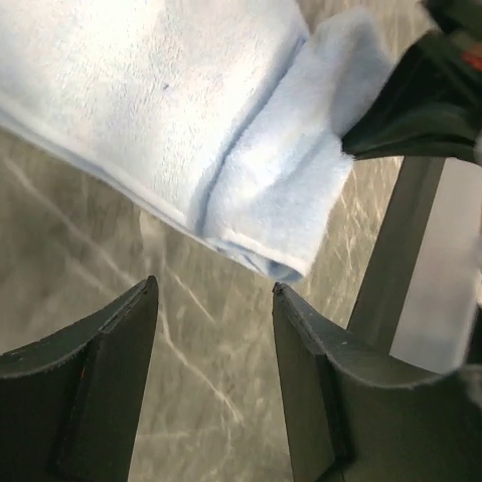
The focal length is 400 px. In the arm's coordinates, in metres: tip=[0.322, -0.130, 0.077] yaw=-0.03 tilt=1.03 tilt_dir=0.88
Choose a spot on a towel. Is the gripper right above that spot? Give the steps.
Towel: pixel (205, 108)
Going straight down, the gripper lands at: (120, 264)
Offset right in the picture ≈ 0.052 m
Offset up in the picture ≈ 0.083 m
Picture right, in the arm's axes = (cos(yaw), sin(yaw)) = (cos(-0.03), sin(-0.03)) = (1.000, -0.030)
Picture up, in the arm's axes = (-sin(yaw), cos(yaw)) = (0.030, 1.000)
Move = offset right × picture right + offset up × picture up = 0.052 × (1.000, -0.030) + 0.083 × (0.030, 1.000) = (0.054, 0.081) m
Goal = tip + move = (0.322, -0.130) + (0.054, 0.081) = (0.376, -0.049) m
Distance to move = √(0.054² + 0.081²) = 0.097 m
Lined up (within 0.02 m)? 0.097 ≥ 0.02, so no
